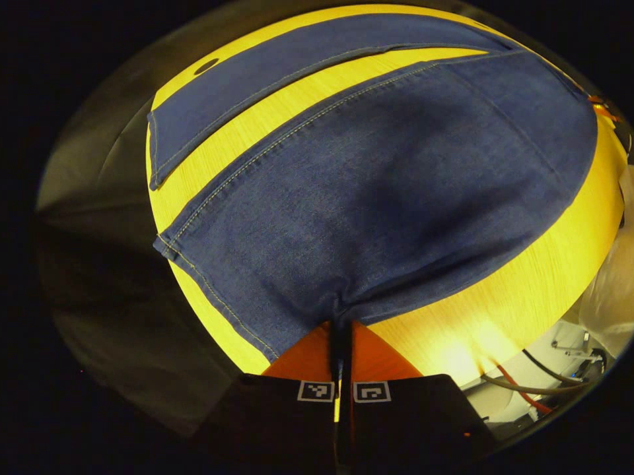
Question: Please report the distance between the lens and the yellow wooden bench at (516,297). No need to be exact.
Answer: I'd say 98mm.

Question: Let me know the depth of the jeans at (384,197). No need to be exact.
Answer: Approximately 126mm.

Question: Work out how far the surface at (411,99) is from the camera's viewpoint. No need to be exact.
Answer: 117mm, roughly.

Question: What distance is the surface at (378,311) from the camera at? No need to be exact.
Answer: Roughly 123mm from the viewpoint.

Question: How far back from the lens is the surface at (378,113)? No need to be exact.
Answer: Somewhere near 124mm.

